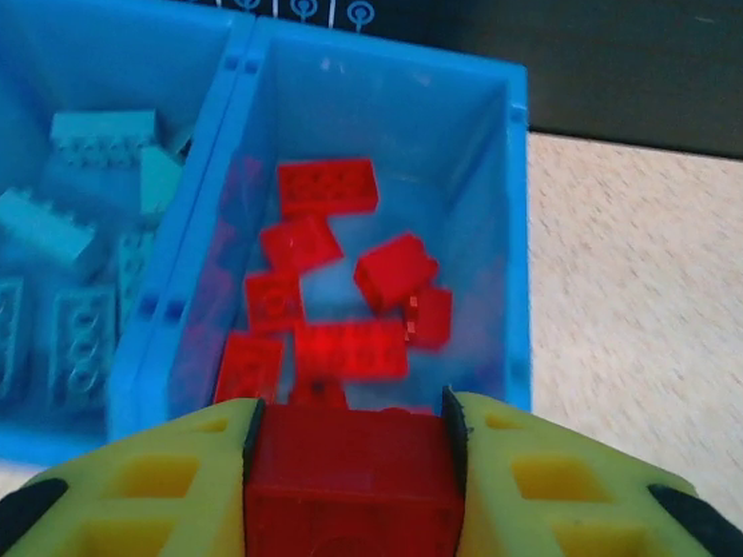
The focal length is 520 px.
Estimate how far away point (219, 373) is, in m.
0.280
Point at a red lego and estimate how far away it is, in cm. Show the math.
Location: (324, 189)
Edges: (280, 190), (376, 184)
Size in pixels = √((376 − 280)² + (190 − 184)²) = 96 px
Physical size ≈ 6.3 cm
Distance = focal length × physical size / size in pixels = 520 × 6.3 / 96 = 34.1 cm
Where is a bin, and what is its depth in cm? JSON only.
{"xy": [27, 48], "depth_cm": 29.7}
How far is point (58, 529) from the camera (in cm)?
5.4
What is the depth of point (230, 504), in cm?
6.1
